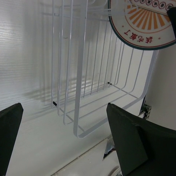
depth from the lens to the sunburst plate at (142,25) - 0.31 meters
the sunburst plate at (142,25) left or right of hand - right
